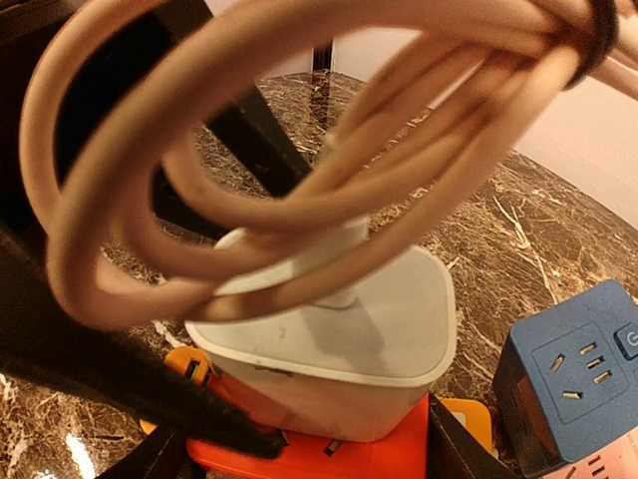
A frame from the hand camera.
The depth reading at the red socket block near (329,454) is 7 cm.
